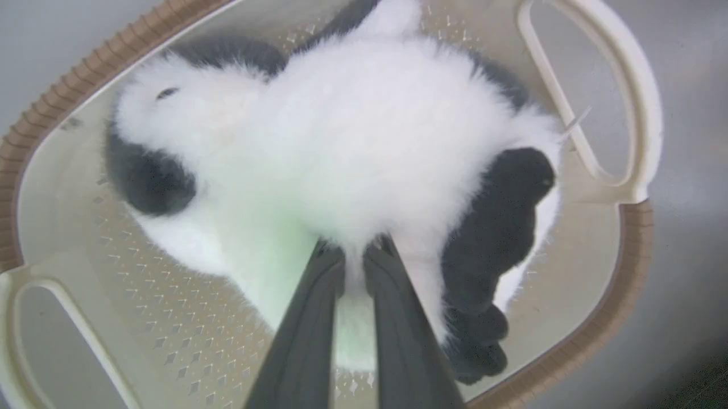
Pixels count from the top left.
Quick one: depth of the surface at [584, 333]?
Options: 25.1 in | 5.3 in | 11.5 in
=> 5.3 in
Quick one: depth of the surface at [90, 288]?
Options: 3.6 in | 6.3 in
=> 6.3 in
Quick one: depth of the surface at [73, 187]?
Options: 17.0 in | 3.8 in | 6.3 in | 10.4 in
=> 6.3 in
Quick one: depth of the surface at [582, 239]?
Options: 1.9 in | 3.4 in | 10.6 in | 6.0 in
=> 6.0 in
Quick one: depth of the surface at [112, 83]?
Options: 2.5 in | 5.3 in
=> 5.3 in
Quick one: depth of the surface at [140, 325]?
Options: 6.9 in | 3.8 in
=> 6.9 in
